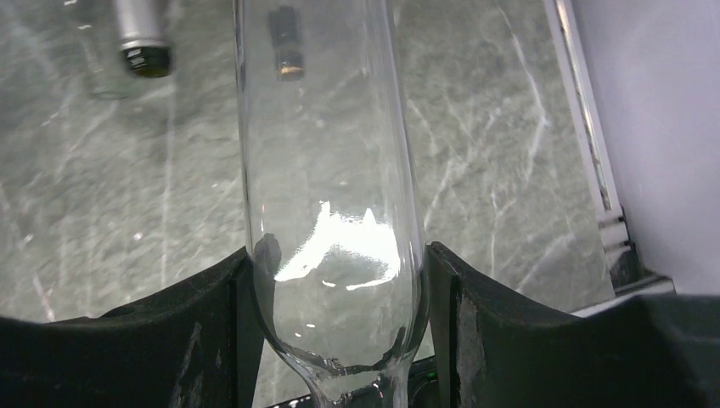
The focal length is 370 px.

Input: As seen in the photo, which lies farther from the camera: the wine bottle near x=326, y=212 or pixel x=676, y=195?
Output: Looks like pixel x=676, y=195.
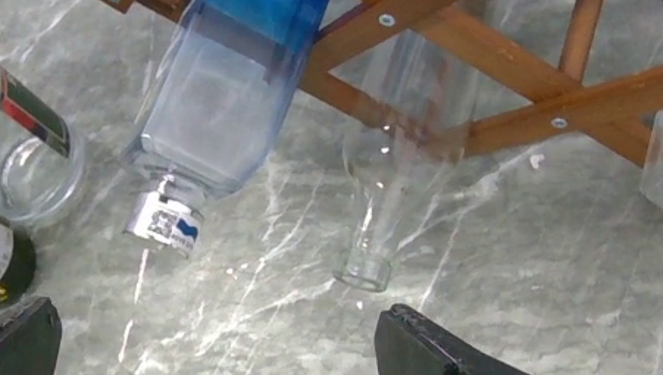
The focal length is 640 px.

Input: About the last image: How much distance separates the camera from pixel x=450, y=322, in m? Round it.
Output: It's 0.39 m away.
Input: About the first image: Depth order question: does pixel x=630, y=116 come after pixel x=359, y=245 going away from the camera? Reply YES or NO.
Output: YES
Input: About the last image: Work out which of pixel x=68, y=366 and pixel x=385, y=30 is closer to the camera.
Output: Closer: pixel x=385, y=30
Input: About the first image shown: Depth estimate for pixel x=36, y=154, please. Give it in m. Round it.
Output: The depth is 0.37 m.
